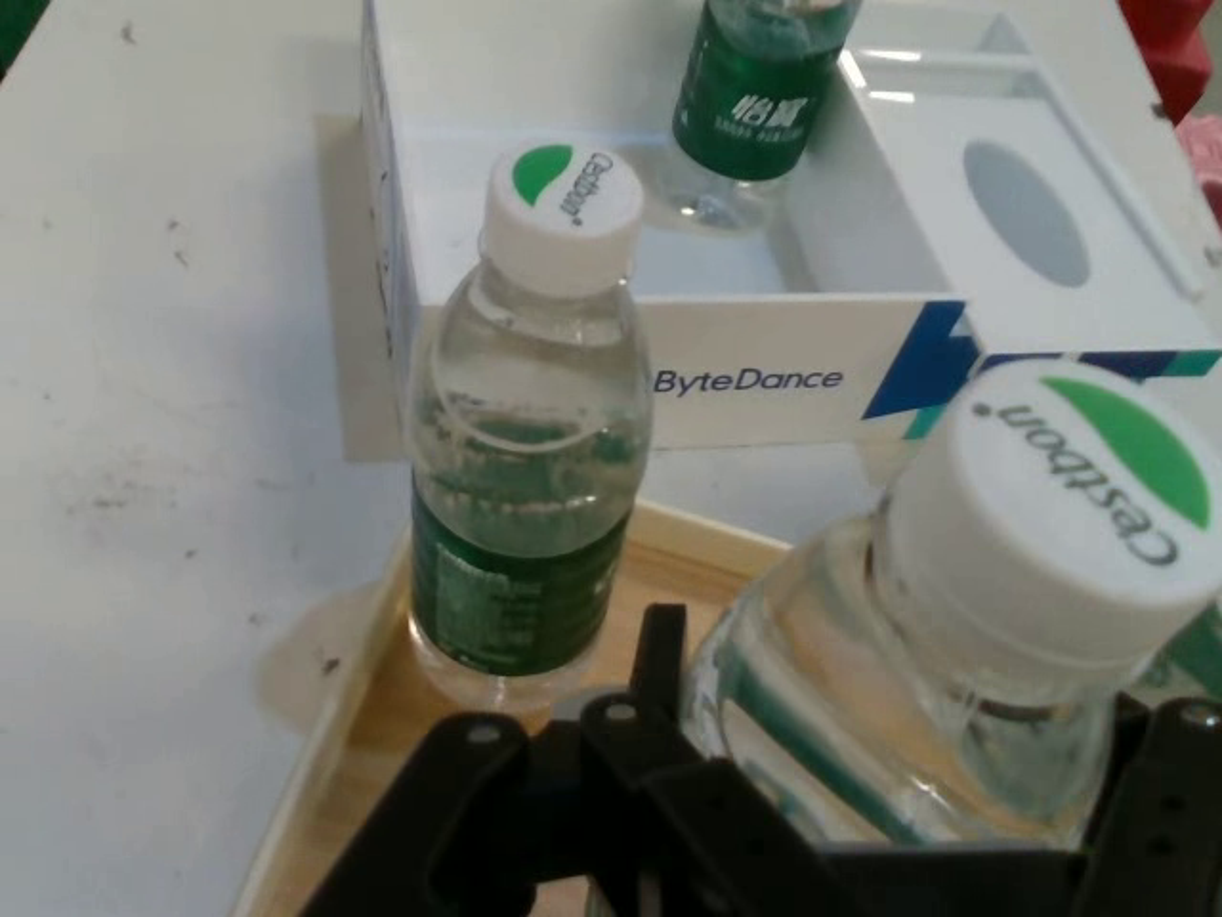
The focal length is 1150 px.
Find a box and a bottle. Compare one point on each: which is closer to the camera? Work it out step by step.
Box: at (837, 323), depth ≈ 40.7 cm
Bottle: at (527, 411), depth ≈ 25.5 cm
Comparison: 25.5 < 40.7
Closer to the camera: bottle
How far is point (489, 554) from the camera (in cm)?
28.9
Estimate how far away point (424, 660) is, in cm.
35.5
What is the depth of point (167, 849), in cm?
32.6
